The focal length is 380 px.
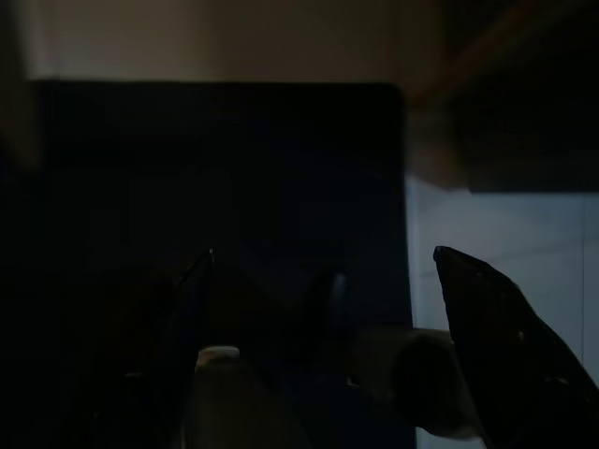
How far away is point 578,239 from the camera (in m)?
0.925

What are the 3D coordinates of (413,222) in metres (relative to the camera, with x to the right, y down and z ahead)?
(0.222, -0.003, 0.773)

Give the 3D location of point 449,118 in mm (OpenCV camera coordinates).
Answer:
(309, -223, 804)

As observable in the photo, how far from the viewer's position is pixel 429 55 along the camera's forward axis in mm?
800

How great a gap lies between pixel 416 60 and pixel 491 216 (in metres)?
0.380

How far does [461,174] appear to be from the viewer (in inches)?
32.12

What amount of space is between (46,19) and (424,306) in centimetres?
82.2

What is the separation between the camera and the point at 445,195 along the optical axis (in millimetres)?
810

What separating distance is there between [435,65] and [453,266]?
0.818 m

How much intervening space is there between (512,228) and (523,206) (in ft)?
0.228

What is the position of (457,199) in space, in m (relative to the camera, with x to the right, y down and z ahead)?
(0.331, -0.051, 0.822)

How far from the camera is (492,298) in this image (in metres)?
0.084

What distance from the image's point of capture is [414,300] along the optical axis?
0.775 m

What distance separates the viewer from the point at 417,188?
0.788m

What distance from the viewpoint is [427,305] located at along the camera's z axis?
2.541ft

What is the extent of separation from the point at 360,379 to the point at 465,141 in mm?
561

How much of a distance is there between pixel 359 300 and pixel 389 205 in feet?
0.648

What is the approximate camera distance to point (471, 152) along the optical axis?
784 millimetres
